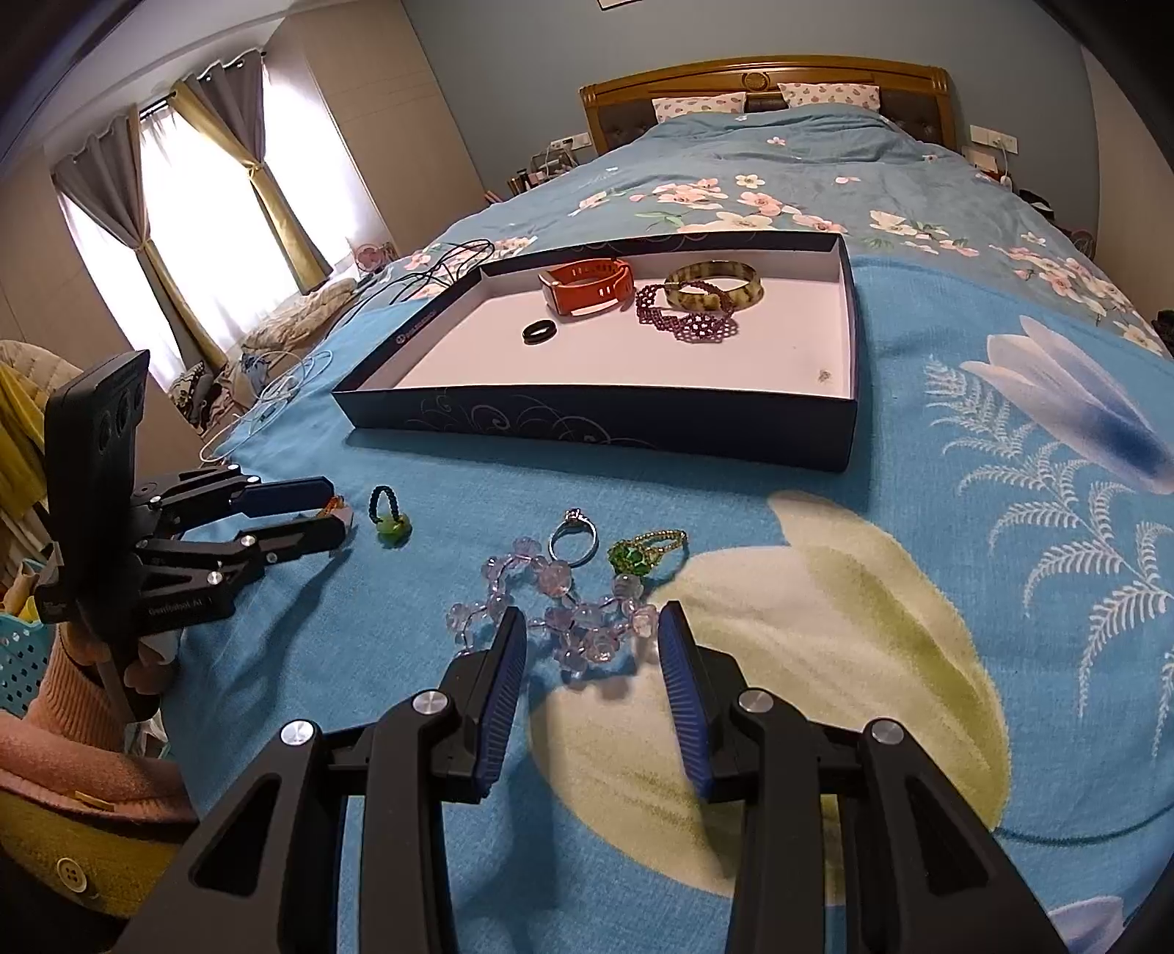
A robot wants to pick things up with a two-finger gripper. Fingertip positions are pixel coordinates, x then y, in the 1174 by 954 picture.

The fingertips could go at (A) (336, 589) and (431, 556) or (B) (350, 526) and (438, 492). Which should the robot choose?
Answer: B

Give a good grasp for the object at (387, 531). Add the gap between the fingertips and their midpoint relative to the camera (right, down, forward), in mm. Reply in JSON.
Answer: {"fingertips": [[339, 546], [447, 489]], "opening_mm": 63, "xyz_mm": [-92, 5, 194]}

